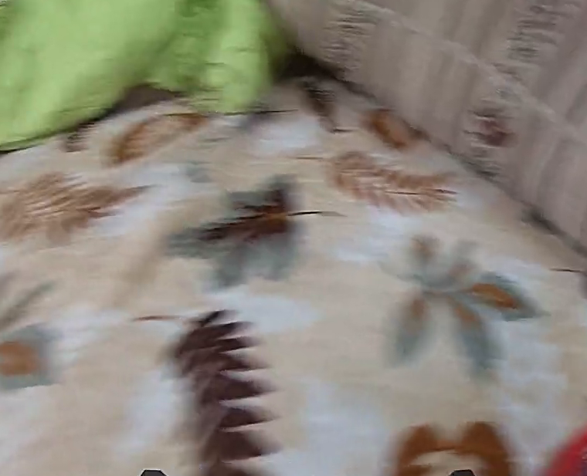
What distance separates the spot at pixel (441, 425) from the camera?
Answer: 26.2 centimetres
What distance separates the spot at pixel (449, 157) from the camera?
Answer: 61.0 centimetres
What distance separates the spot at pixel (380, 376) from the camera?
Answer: 28.7 centimetres
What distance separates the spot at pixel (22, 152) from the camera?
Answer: 53.6 centimetres
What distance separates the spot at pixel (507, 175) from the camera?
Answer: 52.0 centimetres
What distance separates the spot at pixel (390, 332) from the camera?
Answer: 32.1 centimetres
